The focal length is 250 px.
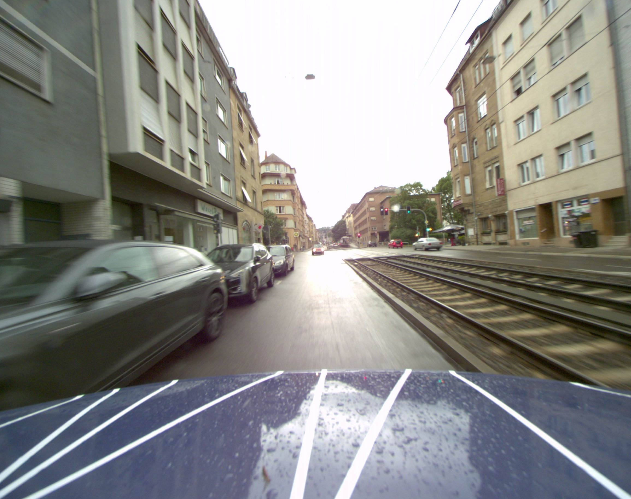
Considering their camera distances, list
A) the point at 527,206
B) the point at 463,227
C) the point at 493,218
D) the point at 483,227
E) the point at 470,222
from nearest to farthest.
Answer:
the point at 527,206 < the point at 493,218 < the point at 483,227 < the point at 470,222 < the point at 463,227

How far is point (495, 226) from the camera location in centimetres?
2280

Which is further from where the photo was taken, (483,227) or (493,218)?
(483,227)

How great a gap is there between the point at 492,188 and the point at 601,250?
10961 mm

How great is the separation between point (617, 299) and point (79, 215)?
572 inches

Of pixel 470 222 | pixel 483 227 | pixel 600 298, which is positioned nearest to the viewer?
pixel 600 298

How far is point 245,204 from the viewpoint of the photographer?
22503 mm

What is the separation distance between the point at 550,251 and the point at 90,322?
70.0ft

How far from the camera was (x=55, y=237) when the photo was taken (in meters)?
7.85

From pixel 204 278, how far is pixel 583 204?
2168 cm

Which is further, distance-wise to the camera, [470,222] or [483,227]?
[470,222]

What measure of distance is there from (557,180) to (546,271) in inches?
502

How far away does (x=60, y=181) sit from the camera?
6.76 metres

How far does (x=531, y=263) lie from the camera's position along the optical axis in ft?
37.5

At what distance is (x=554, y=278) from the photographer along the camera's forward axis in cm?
774

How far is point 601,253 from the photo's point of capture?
1234cm

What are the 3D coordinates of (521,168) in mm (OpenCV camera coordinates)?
(16646, -6527, 19303)

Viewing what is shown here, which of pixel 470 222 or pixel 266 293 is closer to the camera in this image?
pixel 266 293

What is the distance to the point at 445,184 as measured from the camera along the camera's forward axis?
76.4m

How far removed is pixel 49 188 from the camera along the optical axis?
6.52m

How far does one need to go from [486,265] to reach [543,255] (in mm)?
6833

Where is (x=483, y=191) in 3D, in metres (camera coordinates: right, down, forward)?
(16.76, -5.76, 23.94)

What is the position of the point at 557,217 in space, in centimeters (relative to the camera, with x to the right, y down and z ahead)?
(1671, -220, 1642)
